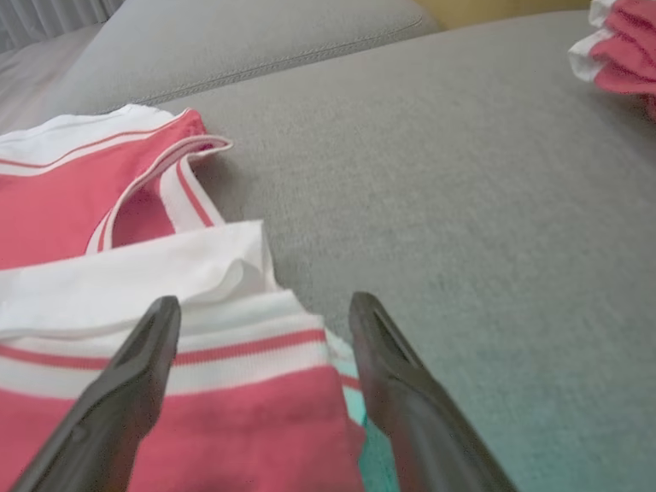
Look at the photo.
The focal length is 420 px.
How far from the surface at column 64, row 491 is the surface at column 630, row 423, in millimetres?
around 132 millimetres
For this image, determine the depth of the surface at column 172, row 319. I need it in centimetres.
around 9.5 centimetres
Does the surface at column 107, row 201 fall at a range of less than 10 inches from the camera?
yes
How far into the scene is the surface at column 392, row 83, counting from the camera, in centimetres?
around 29.0 centimetres
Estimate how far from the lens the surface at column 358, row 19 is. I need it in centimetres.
around 54.1 centimetres
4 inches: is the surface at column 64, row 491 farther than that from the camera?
no
